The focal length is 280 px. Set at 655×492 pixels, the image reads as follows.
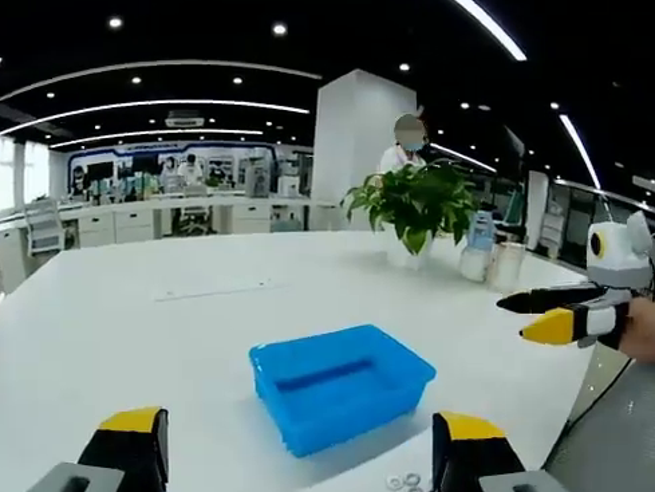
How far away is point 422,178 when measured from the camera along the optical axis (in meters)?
0.739

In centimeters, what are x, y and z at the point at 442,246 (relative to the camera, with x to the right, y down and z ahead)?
(54.4, -0.9, 125.8)

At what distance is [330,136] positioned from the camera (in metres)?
3.345

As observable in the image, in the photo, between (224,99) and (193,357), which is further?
(224,99)

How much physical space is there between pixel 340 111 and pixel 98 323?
3.315 metres

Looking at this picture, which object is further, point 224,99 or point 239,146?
point 239,146

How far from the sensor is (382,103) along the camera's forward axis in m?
2.996

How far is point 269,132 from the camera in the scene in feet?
16.849

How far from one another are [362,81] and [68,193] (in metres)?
5.447

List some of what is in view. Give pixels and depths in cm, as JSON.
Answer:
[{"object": "washers", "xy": [397, 483], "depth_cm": 17.3}, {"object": "container", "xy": [342, 384], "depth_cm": 30.5}]

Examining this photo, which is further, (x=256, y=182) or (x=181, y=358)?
(x=256, y=182)

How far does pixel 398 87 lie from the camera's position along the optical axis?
3.031m

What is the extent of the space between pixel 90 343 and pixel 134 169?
550.9cm

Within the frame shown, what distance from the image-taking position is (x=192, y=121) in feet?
15.227

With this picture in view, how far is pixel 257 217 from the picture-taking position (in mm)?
2780

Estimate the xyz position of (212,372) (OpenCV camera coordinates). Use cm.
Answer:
(-14.0, 15.3, 30.1)

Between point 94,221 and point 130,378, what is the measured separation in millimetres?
2527

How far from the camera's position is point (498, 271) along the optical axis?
68.7cm
